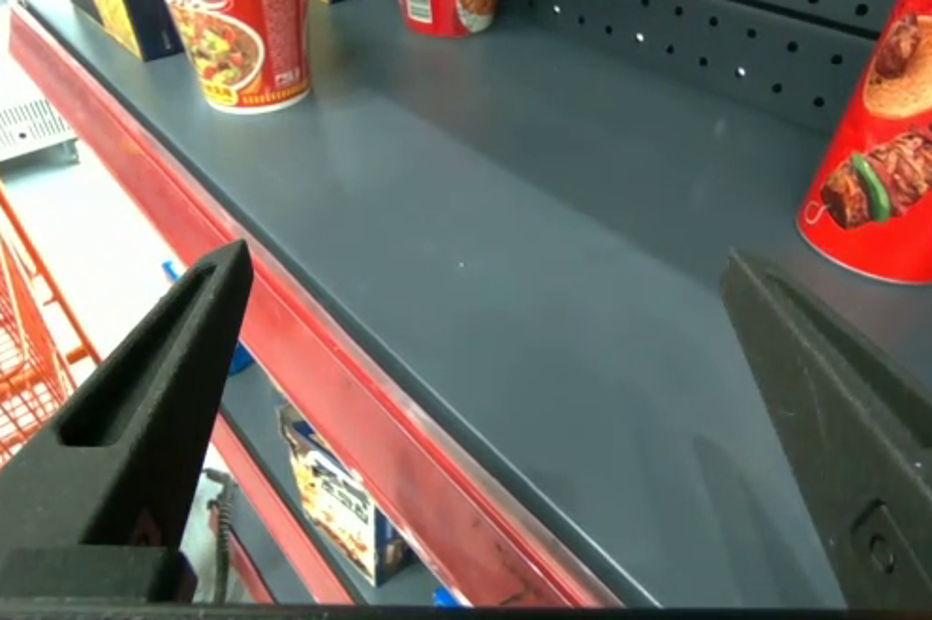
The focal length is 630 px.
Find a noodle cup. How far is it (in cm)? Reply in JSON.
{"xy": [233, 19], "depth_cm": 33.8}
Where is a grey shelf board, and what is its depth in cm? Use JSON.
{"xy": [468, 282], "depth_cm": 27.4}
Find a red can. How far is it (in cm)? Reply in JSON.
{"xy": [927, 132], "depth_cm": 23.3}
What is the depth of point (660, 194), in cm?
32.2
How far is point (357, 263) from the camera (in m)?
0.283
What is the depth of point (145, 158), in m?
0.359
